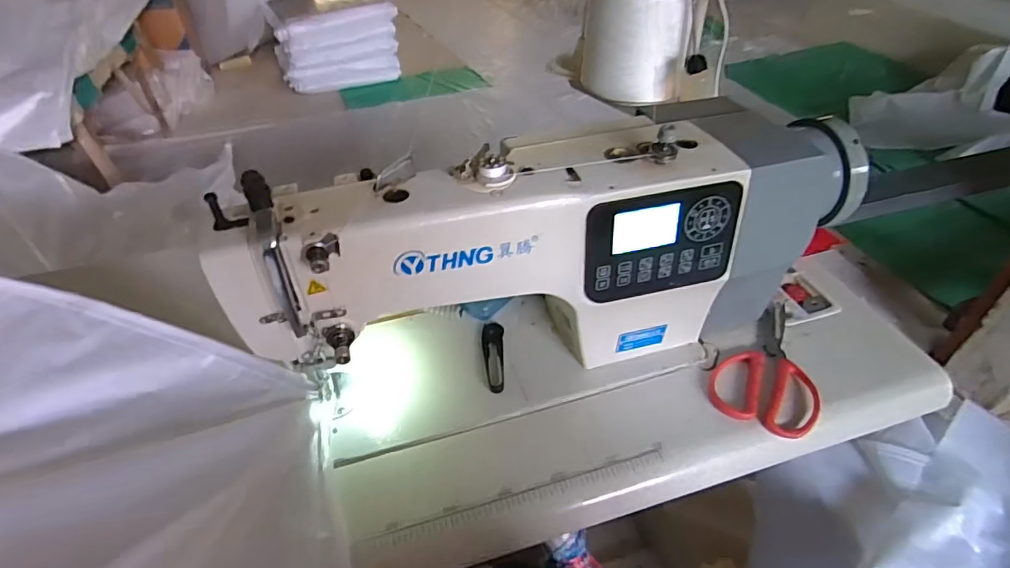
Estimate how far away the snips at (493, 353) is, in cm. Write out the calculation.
Opposite edges: (493, 321), (493, 393)
Actual size across the view ≈ 7.9 cm
Size in the image = 393 − 321 = 72 px
Focal length ≈ 540 px
Depth = focal length × actual size / size in the image = 540 × 7.9 / 72 = 59.2 cm
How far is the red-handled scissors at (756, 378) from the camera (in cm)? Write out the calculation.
Opposite edges: (785, 312), (708, 396)
Actual size across the view ≈ 12.4 cm
Size in the image = √((785 − 708)² + (396 − 312)²) = 114 px
Depth = focal length × actual size / size in the image = 540 × 12.4 / 114 = 58.7 cm
